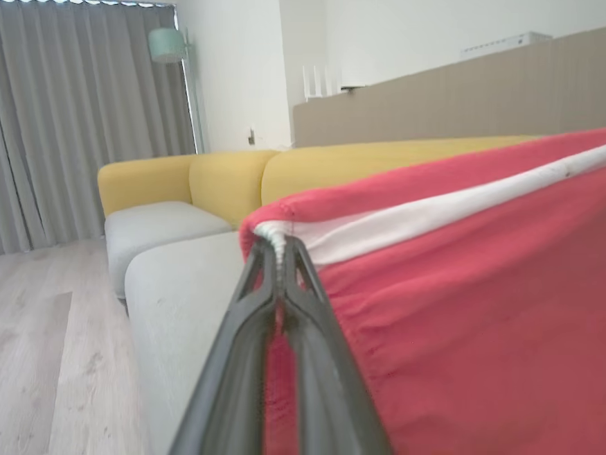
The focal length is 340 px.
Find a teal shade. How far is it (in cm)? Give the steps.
Position in the image: (165, 45)
Edge pixels: (149, 45), (185, 45)
Apparent size = 185 - 149 = 36 px
True size ≈ 28.0 cm
Distance = focal length * true size / apparent size = 340 * 28.0 / 36 = 264.4 cm
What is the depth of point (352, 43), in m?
1.608
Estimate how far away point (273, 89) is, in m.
1.813
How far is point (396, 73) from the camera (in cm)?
141.9
